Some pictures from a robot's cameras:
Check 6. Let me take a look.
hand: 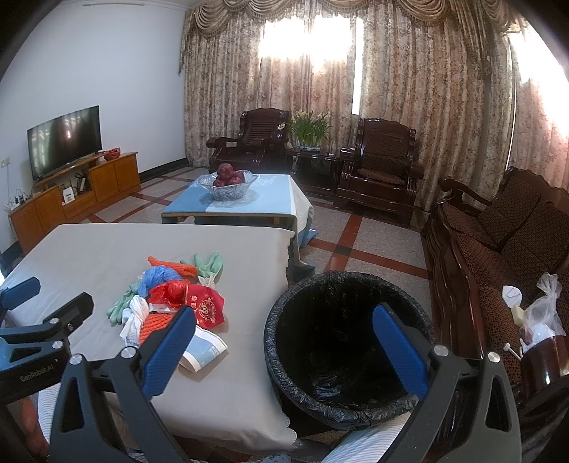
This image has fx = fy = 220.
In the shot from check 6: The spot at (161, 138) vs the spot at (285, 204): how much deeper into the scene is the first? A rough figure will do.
~217cm
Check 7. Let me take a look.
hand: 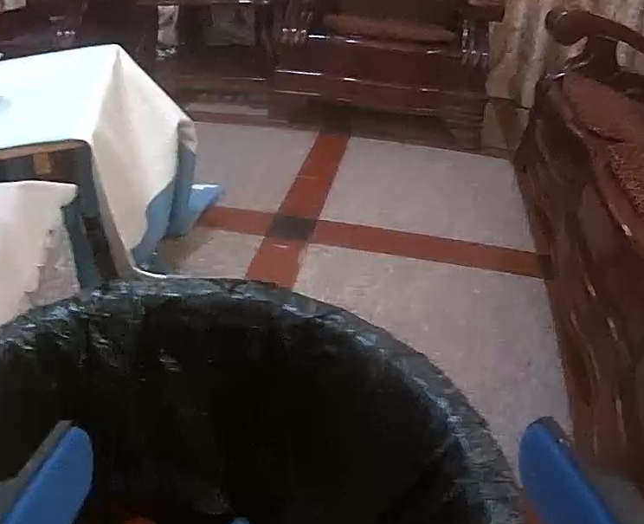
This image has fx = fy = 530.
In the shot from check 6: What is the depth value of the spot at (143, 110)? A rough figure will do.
~249cm
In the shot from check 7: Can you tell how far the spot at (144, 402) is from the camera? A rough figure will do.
~34cm
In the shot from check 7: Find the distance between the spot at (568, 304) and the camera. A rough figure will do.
~100cm
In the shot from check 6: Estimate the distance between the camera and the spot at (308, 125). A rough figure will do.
~205cm
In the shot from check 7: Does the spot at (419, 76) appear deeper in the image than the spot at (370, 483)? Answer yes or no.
yes
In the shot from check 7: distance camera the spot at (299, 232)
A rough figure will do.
~138cm
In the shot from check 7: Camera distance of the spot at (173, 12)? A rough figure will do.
~238cm
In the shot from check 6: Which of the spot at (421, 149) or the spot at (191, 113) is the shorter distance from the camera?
the spot at (421, 149)
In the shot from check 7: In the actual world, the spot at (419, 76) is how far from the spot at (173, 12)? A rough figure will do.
~136cm
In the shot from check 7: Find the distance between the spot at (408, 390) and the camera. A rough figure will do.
~28cm
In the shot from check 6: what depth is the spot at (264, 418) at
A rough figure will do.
~25cm
